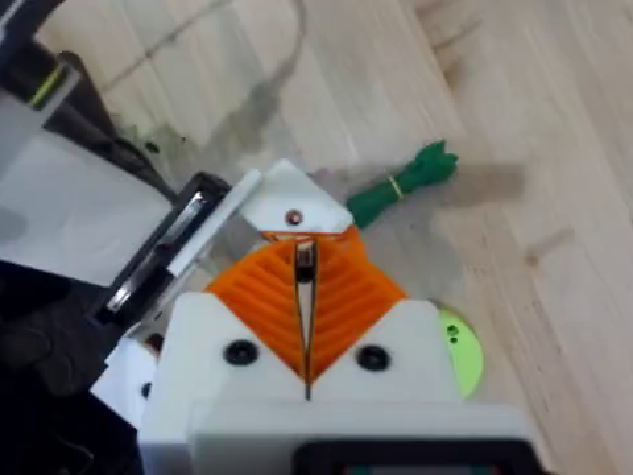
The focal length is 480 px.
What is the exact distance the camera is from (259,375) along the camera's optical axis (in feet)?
0.43

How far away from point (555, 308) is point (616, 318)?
0.05m

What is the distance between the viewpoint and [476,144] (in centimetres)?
41.9

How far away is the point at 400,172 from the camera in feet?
1.35

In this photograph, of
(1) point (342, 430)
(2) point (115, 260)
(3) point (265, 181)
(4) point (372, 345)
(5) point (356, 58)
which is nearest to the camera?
(1) point (342, 430)

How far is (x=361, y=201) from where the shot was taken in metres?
0.41

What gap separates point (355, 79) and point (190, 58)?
0.15 m

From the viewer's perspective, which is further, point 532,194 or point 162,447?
point 532,194

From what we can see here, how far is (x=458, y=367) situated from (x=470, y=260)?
9.3 cm

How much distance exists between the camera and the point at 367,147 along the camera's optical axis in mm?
427

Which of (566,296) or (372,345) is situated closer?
(372,345)

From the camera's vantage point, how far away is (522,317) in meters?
0.43

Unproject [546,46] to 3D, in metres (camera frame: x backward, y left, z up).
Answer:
(-0.405, -0.189, 0.158)

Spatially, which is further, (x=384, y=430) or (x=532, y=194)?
(x=532, y=194)

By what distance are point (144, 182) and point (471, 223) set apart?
0.29 meters

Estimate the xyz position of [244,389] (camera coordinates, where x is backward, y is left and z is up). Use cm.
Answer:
(-12.7, 1.9, -4.0)

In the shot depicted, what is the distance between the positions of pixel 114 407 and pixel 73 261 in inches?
3.94

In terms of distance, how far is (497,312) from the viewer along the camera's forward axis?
436mm

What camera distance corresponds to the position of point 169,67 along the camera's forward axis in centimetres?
43.4

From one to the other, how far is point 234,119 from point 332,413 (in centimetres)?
36.7

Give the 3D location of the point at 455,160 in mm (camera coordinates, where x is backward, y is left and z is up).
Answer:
(-395, -112, 63)

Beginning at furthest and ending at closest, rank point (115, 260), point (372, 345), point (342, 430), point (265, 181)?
1. point (265, 181)
2. point (115, 260)
3. point (372, 345)
4. point (342, 430)

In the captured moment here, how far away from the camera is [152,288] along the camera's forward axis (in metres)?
0.26
